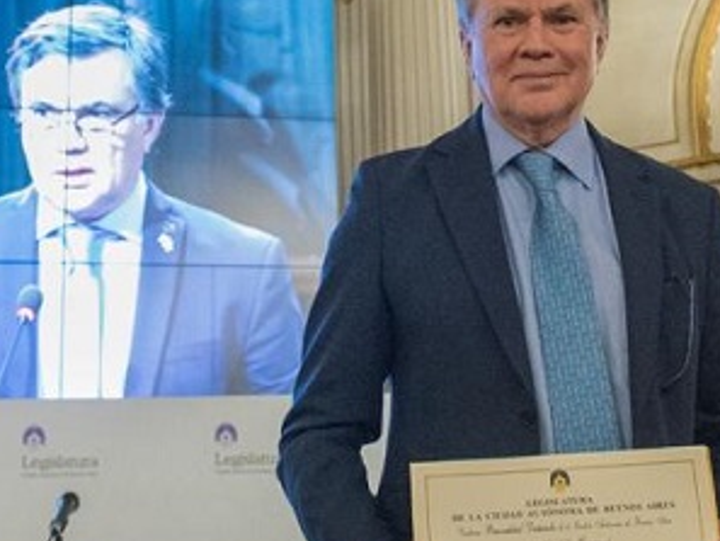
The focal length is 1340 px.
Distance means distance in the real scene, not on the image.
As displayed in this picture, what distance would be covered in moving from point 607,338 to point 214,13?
534cm

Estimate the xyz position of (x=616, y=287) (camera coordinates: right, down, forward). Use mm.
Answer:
(268, 17, 1419)

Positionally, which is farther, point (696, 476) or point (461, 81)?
point (461, 81)

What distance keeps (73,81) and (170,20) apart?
0.56 meters

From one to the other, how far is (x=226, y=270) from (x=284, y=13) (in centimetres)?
134

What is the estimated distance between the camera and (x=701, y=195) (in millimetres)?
1533

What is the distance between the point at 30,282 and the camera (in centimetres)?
600

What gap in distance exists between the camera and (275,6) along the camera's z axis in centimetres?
655

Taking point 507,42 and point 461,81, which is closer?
point 507,42

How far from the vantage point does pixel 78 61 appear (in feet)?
20.7

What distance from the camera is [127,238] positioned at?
20.2ft

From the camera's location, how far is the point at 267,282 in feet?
20.5

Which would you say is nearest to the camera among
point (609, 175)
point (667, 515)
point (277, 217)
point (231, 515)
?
point (667, 515)

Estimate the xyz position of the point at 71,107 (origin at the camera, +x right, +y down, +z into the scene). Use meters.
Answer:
(-1.37, -0.77, 6.28)

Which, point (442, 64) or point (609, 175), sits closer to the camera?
point (609, 175)

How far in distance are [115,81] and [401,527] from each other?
5.25 meters

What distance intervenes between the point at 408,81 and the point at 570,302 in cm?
547

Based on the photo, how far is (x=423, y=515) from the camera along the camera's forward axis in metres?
1.23

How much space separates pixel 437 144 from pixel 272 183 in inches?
194

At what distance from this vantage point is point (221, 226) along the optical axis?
626 cm

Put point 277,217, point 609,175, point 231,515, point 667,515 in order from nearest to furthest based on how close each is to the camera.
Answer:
point 667,515
point 609,175
point 231,515
point 277,217

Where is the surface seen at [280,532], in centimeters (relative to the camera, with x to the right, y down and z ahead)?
(-32, 104, 540)

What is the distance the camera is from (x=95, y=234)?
20.2ft
